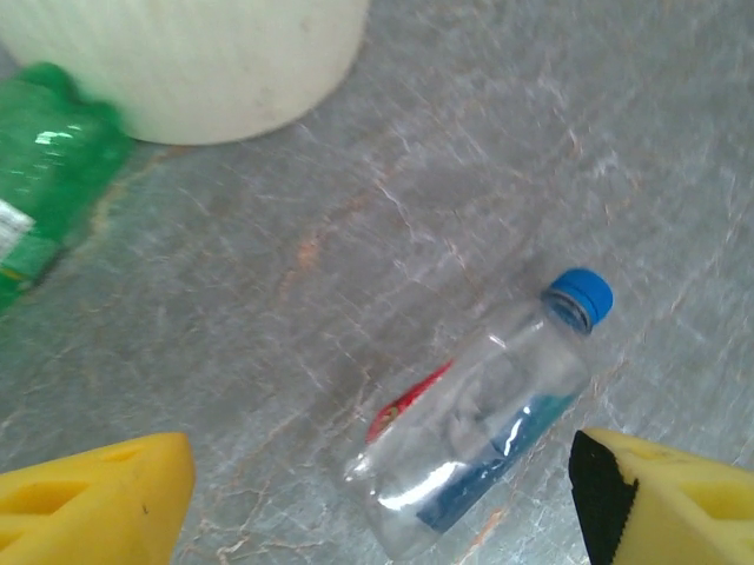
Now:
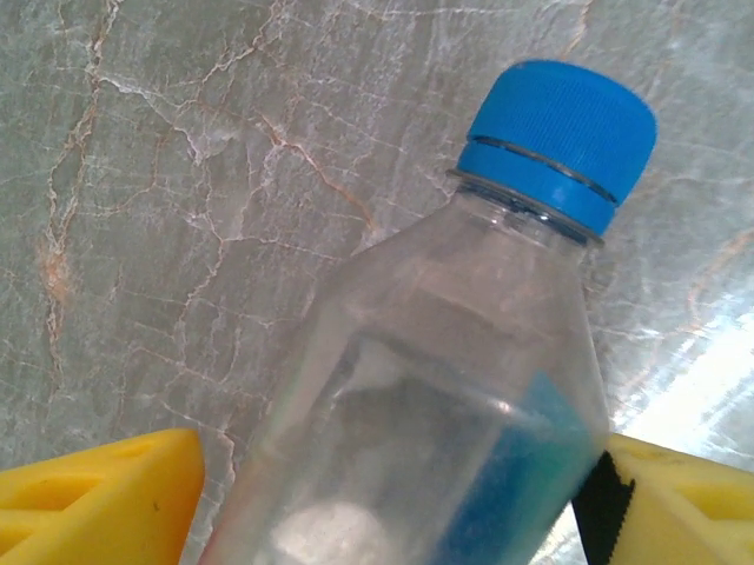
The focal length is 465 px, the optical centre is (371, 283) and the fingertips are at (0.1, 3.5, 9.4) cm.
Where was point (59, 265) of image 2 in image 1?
[310, 249]
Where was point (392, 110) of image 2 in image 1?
[503, 263]
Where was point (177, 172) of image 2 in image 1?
[398, 240]
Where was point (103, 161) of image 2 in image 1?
[362, 218]
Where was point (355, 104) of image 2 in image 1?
[489, 254]
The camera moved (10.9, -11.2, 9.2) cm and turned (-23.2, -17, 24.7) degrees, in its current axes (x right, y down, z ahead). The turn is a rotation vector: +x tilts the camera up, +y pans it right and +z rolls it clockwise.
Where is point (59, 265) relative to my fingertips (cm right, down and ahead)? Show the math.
Same point in image 1: (310, 249)
Lens distortion: small
Corrected for the turn = (310, 249) rotated by (23.2, 17, -24.7) degrees = (394, 49)
Disparity in x = 394 - 59 = 335 px
Pixels from centre = 394 - 371 = 23 px
Depth = (focal length × move right - pixels from centre × move ahead) / disparity = (465 × 10.9 - 23 × 9.2) / 335 = (5068.5 - 211.6) / 335 = 4856.9 / 335 = 14.5 cm
Right of the camera = (x - centre x) × depth / focal length = (59 - 371) × 14.5 / 465 = -9.7 cm
Down from the camera = (y - centre y) × depth / focal length = (265 - 283) × 14.5 / 465 = -0.6 cm
From the fingertips = (right, down, depth) - fingertips = (-9.7, -0.6, 14.5) - (0.1, 3.5, 9.4) = (-9.8, -4.1, 5.1) cm
Between the fingers? no
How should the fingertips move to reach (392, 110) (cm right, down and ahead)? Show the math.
Same point in image 1: (503, 263)
Lens distortion: small
Corrected for the turn = (503, 263) rotated by (23.2, 17, -24.7) degrees = (626, -65)
Disparity in x = 626 - 392 = 234 px
Pixels from centre = 626 - 371 = 255 px
Depth = (focal length × move right - pixels from centre × move ahead) / disparity = (465 × 10.9 - 255 × 9.2) / 234 = (5068.5 - 2346) / 234 = 2722.5 / 234 = 11.6 cm
Right of the camera = (x - centre x) × depth / focal length = (392 - 371) × 11.6 / 465 = 0.5 cm
Down from the camera = (y - centre y) × depth / focal length = (110 - 283) × 11.6 / 465 = -4.3 cm
From the fingertips = (right, down, depth) - fingertips = (0.5, -4.3, 11.6) - (0.1, 3.5, 9.4) = (0.4, -7.8, 2.2) cm
Between the fingers? no
